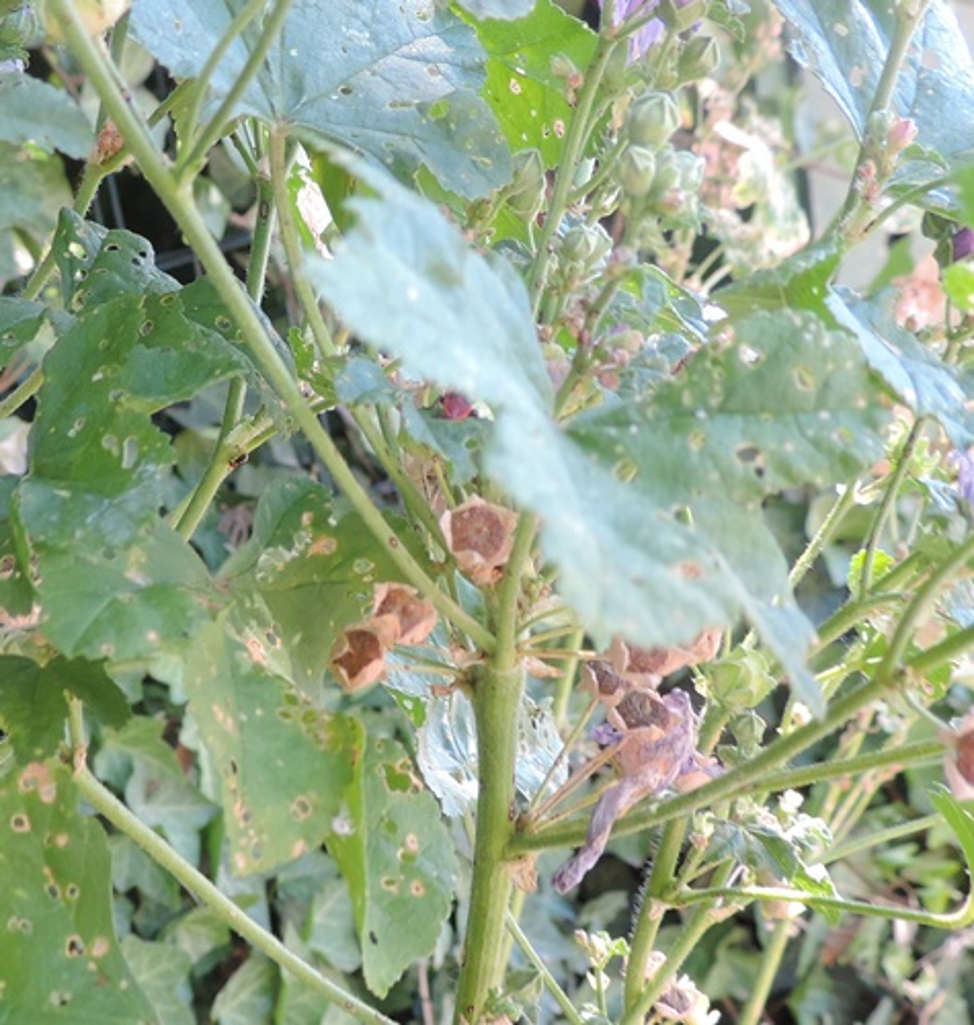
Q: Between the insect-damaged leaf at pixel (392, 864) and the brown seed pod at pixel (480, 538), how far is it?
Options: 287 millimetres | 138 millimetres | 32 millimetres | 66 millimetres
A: 66 millimetres
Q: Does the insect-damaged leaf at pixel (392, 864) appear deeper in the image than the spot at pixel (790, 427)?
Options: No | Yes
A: Yes
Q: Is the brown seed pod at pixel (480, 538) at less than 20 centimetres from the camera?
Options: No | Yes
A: No
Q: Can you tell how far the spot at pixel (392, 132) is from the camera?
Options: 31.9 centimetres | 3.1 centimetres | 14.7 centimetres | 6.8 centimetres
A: 31.9 centimetres
